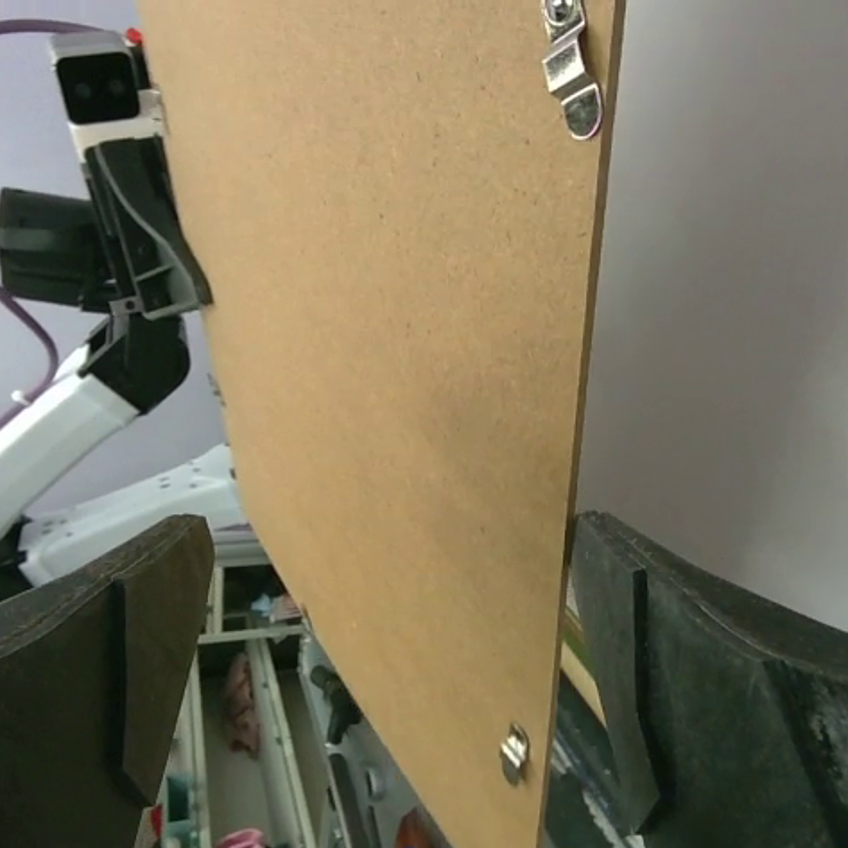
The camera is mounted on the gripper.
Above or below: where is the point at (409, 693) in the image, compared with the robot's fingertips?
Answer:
Below.
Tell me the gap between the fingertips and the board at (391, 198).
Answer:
7.7 cm.
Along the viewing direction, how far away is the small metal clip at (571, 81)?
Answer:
10.4 cm.
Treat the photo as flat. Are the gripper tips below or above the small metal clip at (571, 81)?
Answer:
Below.
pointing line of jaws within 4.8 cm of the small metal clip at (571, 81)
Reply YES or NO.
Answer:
NO.
